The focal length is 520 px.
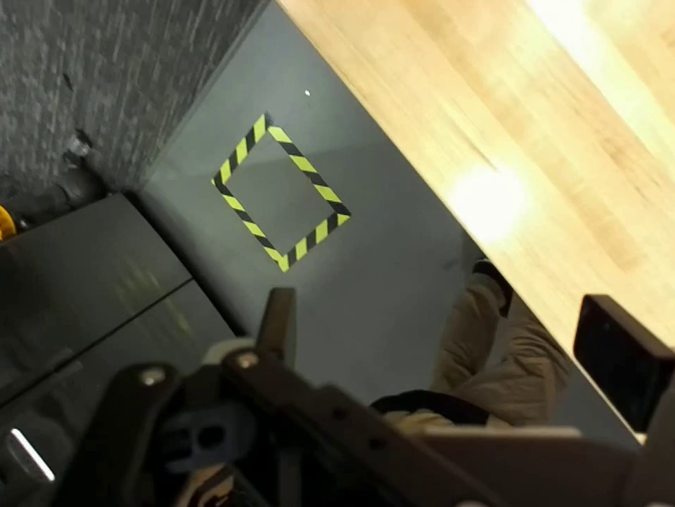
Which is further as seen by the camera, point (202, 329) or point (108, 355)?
point (202, 329)

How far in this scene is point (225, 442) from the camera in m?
0.113

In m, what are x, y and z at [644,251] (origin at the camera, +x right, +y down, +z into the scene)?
(0.277, -0.002, 0.462)

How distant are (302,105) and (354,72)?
1.292 metres

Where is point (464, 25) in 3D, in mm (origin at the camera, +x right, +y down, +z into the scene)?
(113, -203, 458)

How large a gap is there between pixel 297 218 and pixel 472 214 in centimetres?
152.7

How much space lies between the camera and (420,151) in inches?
21.11

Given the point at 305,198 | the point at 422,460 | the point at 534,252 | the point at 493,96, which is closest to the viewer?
the point at 422,460

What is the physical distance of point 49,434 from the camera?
1948mm

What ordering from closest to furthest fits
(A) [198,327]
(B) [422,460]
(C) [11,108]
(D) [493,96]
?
(B) [422,460] < (D) [493,96] < (A) [198,327] < (C) [11,108]

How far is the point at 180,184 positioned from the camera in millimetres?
2342

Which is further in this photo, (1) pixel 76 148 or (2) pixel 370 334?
(1) pixel 76 148

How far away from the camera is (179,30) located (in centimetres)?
193.8

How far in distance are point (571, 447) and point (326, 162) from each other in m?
1.774

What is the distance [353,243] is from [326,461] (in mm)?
1854

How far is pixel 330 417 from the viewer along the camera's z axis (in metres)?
0.088

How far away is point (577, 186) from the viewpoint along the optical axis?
468mm

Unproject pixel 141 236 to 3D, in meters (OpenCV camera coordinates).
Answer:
(-0.923, -0.081, 2.447)

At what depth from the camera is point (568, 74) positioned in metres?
0.432

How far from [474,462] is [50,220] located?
264.3 cm

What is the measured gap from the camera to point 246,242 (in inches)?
89.43

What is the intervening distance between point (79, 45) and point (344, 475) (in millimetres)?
2657

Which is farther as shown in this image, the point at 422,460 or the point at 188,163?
the point at 188,163
